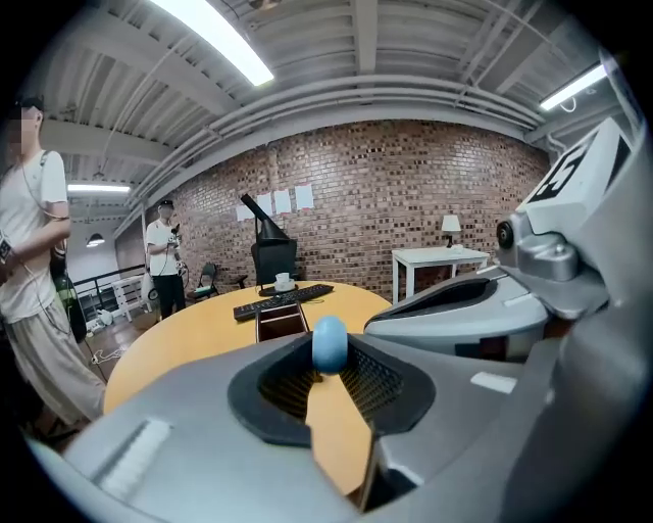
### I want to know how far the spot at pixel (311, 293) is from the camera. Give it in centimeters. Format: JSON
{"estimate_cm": 67.6}

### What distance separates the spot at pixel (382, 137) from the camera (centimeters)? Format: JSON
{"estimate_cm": 151.6}

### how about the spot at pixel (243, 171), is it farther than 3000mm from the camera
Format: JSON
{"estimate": false}

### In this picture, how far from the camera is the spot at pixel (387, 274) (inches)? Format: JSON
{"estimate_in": 70.7}

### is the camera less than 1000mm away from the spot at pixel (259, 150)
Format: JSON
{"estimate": false}

